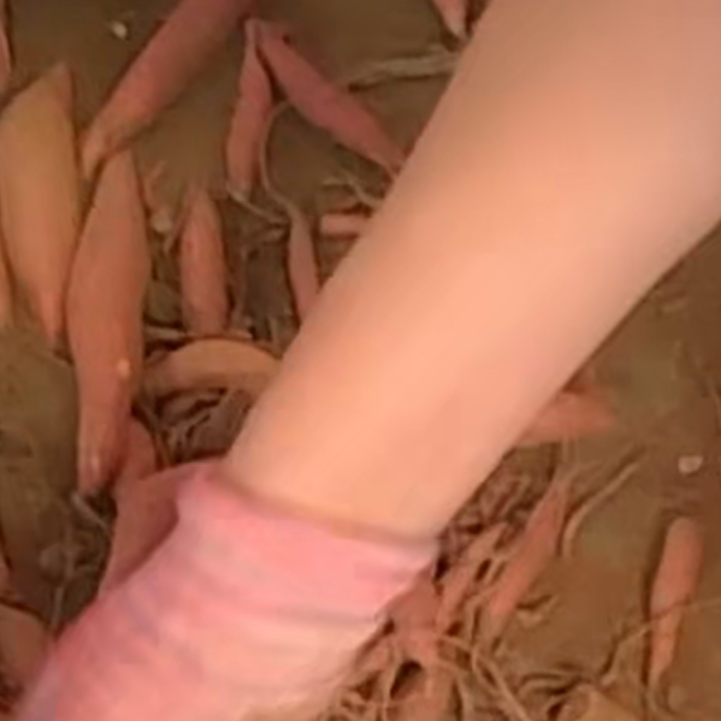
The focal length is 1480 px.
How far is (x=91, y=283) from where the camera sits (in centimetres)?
60.7

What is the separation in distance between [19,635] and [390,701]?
14.0 cm

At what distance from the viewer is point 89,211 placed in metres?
0.64

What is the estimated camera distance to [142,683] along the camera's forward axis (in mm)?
353

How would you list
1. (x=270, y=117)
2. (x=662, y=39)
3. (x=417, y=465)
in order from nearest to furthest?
(x=662, y=39), (x=417, y=465), (x=270, y=117)

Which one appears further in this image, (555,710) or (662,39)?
(555,710)

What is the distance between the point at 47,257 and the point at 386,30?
0.20m

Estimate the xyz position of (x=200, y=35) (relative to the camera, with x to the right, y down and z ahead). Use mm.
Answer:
(-71, -144, 677)

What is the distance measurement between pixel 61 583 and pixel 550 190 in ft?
1.00

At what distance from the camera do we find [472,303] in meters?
0.35

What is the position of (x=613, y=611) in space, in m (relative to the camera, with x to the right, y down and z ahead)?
(0.099, 0.098, 0.570)

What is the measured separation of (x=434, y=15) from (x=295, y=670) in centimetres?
43.0

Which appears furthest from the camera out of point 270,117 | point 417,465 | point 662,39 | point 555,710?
point 270,117

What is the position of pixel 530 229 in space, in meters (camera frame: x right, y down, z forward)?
(0.039, -0.030, 0.342)

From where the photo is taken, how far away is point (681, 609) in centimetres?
54.7

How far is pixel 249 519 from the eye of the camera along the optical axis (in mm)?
349

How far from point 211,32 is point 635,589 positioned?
0.31 metres

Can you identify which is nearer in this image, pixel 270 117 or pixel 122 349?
pixel 122 349

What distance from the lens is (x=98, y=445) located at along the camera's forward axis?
56.3 cm

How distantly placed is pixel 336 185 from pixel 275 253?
0.143ft

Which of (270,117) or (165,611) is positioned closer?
(165,611)

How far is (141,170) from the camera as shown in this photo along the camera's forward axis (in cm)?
66.4

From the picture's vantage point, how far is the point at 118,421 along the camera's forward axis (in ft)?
1.86
